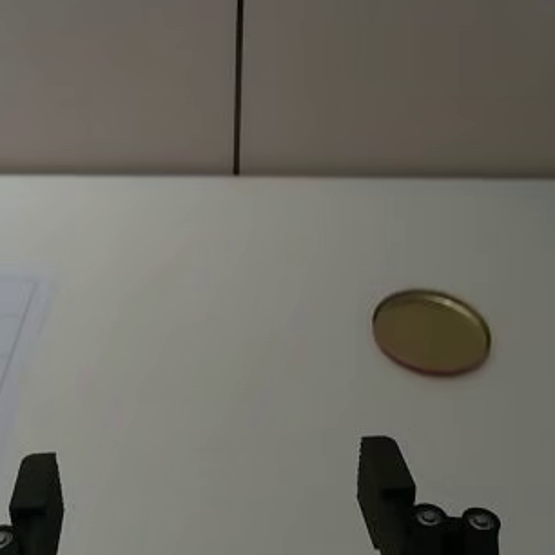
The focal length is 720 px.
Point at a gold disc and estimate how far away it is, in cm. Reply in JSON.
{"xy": [432, 332], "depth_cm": 40.1}
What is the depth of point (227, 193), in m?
0.494
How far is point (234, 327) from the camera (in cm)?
41.0
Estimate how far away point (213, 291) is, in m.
0.430
